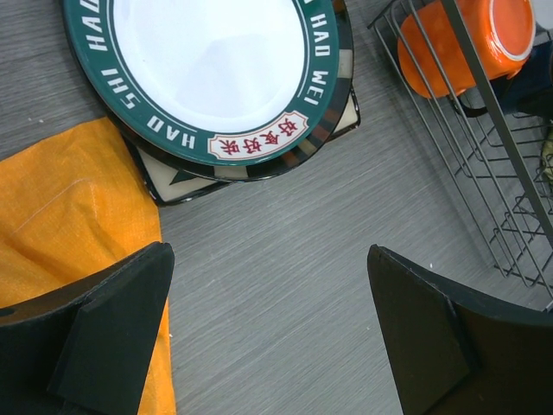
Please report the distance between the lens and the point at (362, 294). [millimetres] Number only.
362
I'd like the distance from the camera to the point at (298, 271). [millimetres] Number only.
327
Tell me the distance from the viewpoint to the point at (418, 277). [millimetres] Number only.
102
